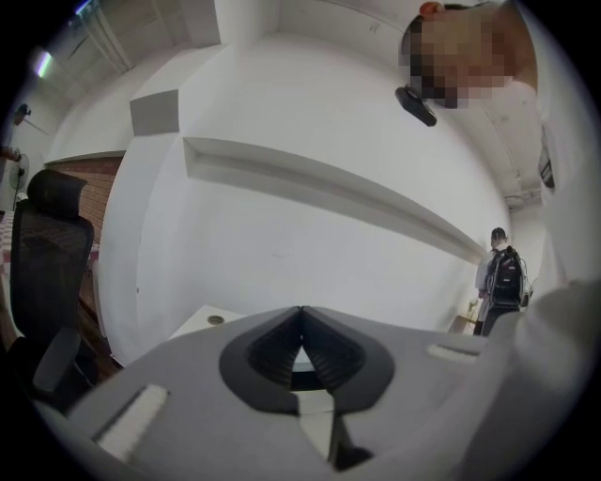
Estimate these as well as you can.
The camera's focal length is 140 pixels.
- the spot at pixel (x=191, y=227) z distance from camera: 0.657 meters
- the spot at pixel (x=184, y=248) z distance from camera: 0.648 meters
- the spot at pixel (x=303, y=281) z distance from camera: 0.740 meters
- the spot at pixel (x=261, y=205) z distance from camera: 0.717 meters
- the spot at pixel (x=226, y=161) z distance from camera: 0.692 meters
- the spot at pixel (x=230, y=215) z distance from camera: 0.692 meters
